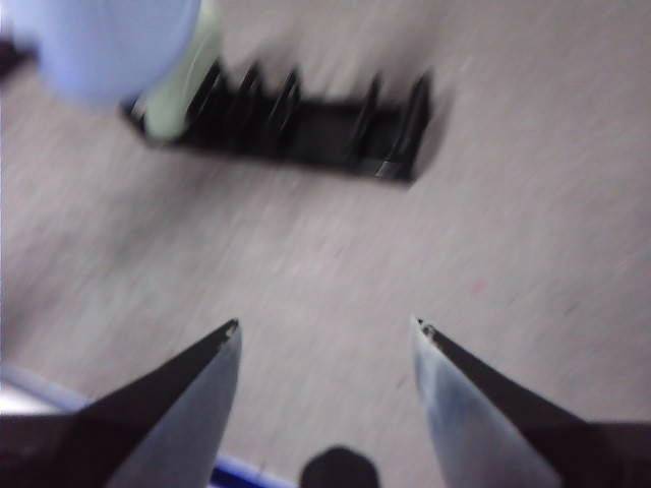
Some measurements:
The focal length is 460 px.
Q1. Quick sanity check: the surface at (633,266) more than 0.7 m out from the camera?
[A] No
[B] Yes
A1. [A] No

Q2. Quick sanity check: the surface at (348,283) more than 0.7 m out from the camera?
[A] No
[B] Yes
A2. [A] No

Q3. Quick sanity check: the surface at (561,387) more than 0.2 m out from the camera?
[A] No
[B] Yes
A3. [B] Yes

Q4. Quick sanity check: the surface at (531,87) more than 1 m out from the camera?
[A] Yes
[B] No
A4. [B] No

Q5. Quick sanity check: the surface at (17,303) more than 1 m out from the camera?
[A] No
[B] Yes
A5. [A] No

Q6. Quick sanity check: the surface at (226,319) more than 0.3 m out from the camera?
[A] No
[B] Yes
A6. [B] Yes

